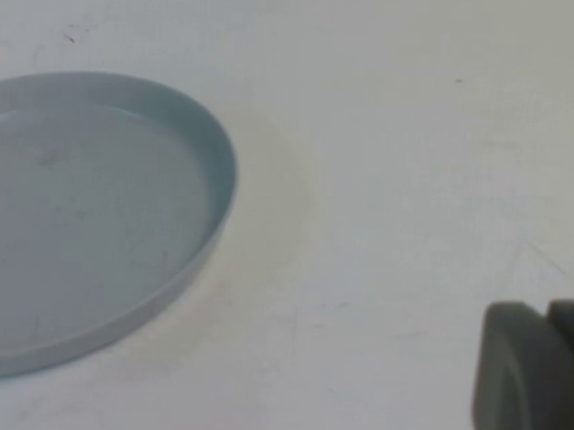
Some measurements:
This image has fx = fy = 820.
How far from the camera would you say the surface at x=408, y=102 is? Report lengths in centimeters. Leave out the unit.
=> 42.2
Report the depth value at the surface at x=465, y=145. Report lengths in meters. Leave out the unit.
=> 0.392
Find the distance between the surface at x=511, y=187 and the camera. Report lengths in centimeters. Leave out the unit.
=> 36.7
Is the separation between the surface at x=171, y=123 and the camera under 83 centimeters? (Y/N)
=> Y.
